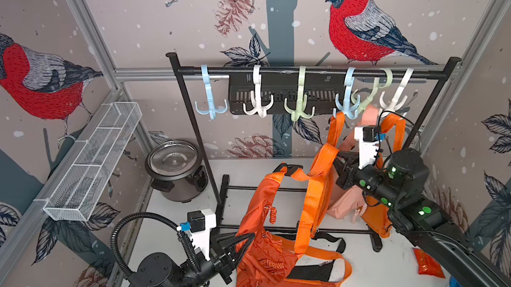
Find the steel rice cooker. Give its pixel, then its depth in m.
(176, 169), 0.984 m
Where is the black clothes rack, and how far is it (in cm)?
(420, 67), 93.6 cm
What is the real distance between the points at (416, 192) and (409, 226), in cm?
6.8
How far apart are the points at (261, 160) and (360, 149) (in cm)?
72.7
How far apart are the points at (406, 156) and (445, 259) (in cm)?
19.5
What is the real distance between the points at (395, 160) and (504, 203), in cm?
49.8
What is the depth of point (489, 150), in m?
0.810
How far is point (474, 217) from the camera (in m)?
0.885
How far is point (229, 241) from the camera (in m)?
0.540
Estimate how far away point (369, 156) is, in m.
0.592
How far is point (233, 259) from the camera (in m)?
0.548
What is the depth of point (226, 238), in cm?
54.8
